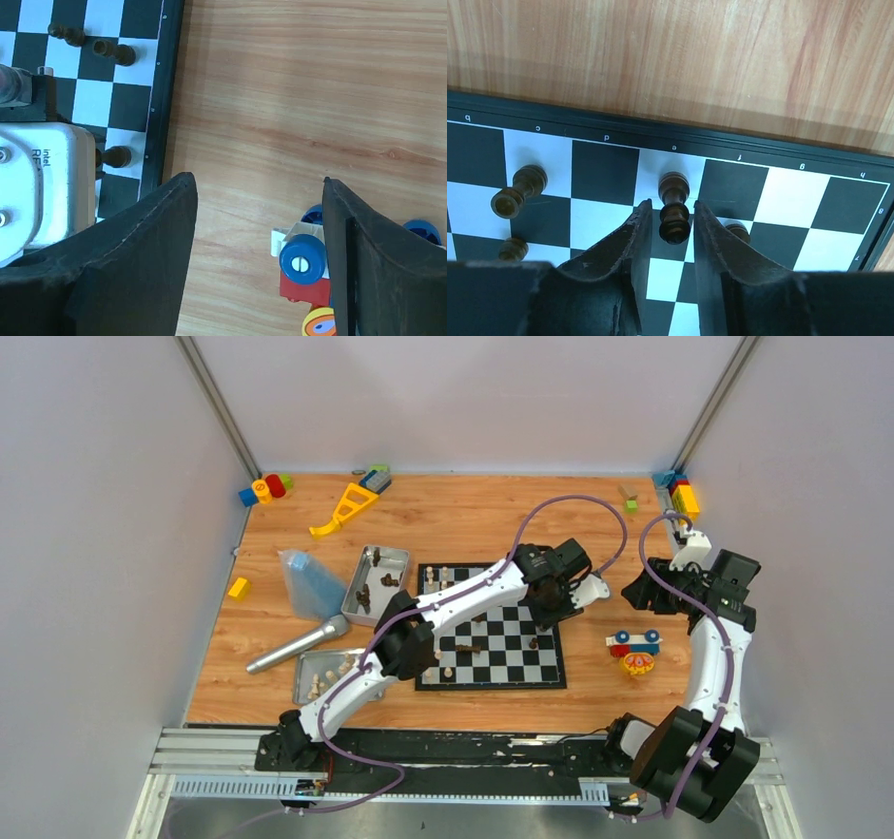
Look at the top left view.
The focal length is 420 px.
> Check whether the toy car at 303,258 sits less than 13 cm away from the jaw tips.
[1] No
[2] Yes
[2] Yes
